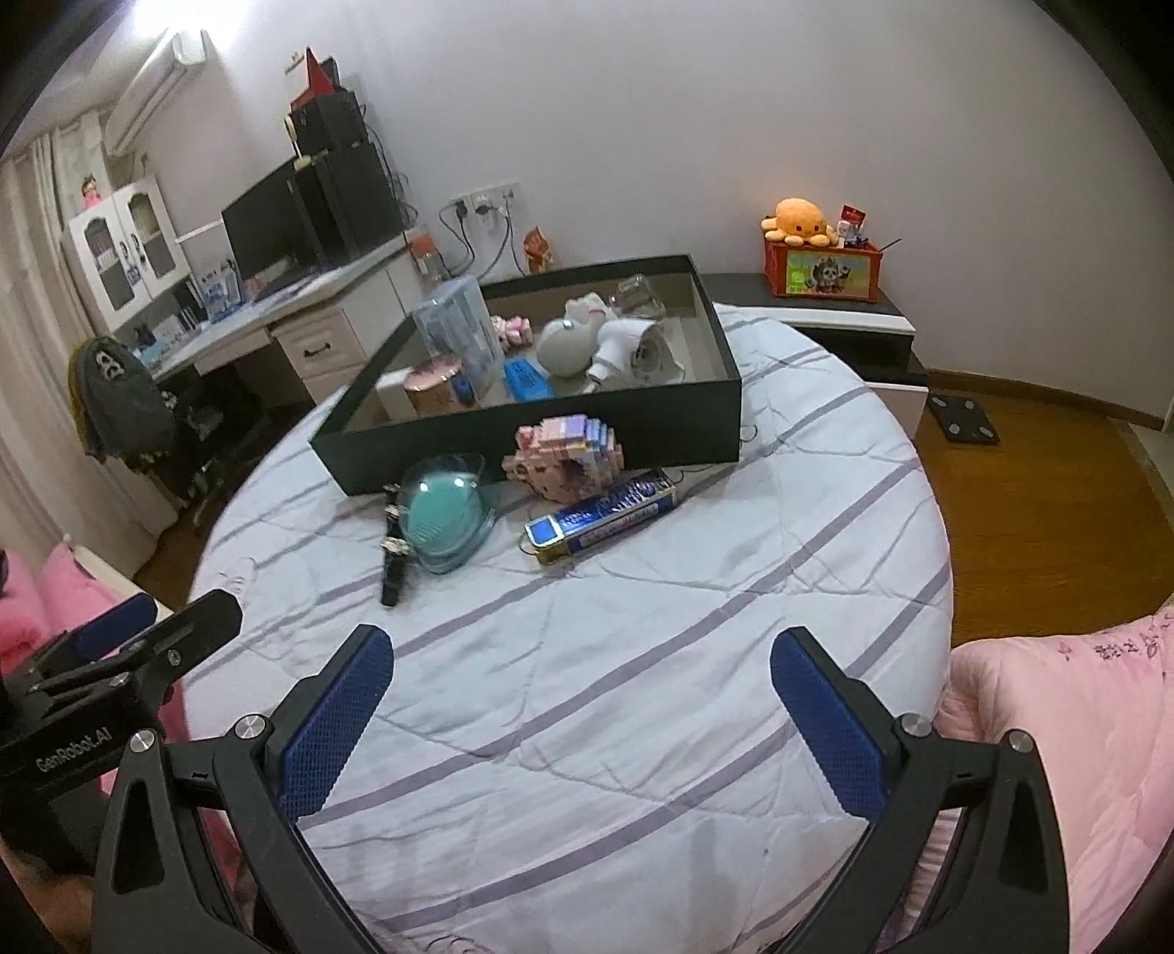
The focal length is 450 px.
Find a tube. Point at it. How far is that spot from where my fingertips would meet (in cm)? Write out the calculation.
Where the fingertips would meet: at (582, 627), depth ≈ 12.9 cm
Tube: at (602, 518), depth ≈ 22.4 cm
Forward = object depth - fingertip depth = 22.4 - 12.9 = 9.5 cm
Right of the fingertips ≈ 1.1 cm
Down from the fingertips ≈ -2.9 cm
Straight-line distance = √(forward² + right² + down²) = √(9.5² + 1.1² + (-2.9)²) = 10.0 cm
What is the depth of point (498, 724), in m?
0.170
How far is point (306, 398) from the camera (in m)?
1.990
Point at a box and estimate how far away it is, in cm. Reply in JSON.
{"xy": [506, 430], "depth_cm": 24.8}
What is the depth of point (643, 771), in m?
0.146
